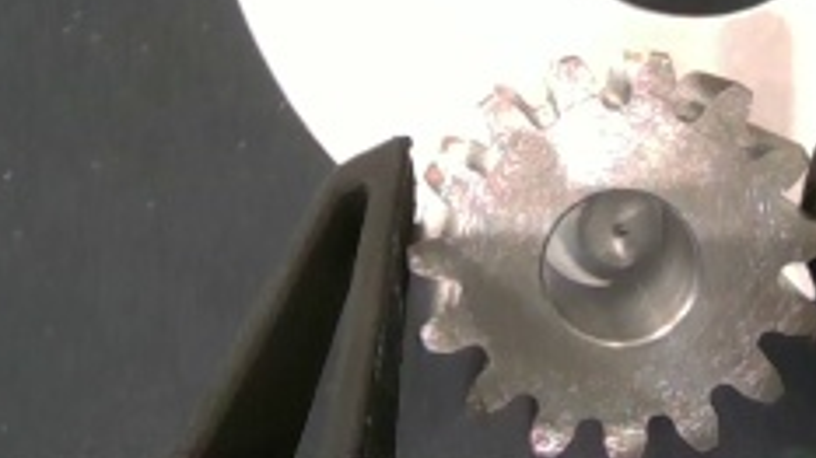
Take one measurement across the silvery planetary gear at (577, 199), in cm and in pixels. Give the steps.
True size ≈ 3.7 cm
Endpoints: (497, 96), (723, 386)
Apparent size = sqrt((723 - 497)^2 + (386 - 96)^2) = 368 px
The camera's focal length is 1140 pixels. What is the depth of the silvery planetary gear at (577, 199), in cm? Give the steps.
Distance from the camera = focal length * true size / apparent size = 1140 * 3.7 / 368 = 11.5 cm
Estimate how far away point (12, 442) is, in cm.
17.9
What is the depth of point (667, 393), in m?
0.115
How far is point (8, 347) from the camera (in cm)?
17.8
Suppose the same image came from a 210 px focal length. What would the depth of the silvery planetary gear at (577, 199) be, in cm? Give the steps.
Distance from the camera = focal length * true size / apparent size = 210 * 3.7 / 368 = 2.1 cm
